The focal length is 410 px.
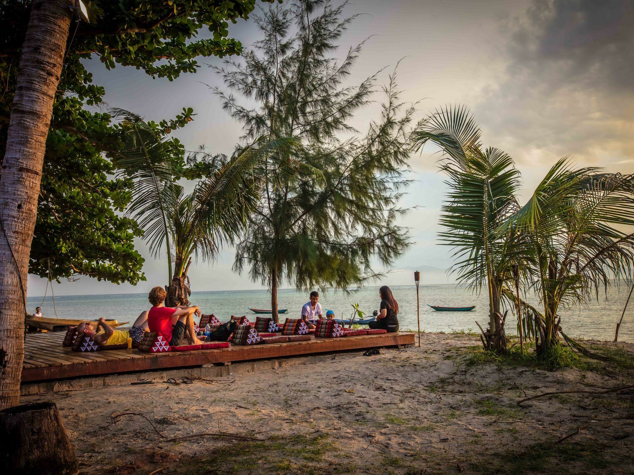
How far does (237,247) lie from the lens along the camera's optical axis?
42.3 feet

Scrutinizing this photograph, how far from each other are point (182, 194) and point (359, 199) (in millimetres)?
5644

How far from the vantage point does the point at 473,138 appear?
777cm

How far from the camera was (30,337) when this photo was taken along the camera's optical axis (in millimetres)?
10223

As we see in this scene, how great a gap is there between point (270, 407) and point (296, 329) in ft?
13.8

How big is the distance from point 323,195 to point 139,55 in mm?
6939

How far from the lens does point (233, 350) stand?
294 inches

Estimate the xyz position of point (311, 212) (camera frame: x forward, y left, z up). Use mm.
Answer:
(12804, 165, 778)

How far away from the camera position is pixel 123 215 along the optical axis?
9.89 meters

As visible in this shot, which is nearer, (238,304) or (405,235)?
(405,235)

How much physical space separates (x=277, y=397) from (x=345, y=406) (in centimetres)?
104

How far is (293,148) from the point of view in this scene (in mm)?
12669

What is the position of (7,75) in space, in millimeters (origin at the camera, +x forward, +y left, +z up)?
(6735, 5093, 2676)

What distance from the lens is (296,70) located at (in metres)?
13.2

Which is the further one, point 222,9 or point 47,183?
point 47,183

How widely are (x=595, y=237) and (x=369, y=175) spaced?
713 cm

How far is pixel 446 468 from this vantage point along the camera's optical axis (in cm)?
325

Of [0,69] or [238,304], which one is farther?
[238,304]

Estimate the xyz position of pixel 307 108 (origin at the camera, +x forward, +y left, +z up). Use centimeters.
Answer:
(1326, 30, 418)

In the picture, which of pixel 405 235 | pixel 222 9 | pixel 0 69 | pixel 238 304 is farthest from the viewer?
pixel 238 304

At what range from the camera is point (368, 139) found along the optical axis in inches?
525

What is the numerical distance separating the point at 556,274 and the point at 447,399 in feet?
10.4

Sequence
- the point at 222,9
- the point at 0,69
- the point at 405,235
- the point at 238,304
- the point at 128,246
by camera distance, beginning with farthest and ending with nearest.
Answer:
the point at 238,304
the point at 405,235
the point at 128,246
the point at 0,69
the point at 222,9
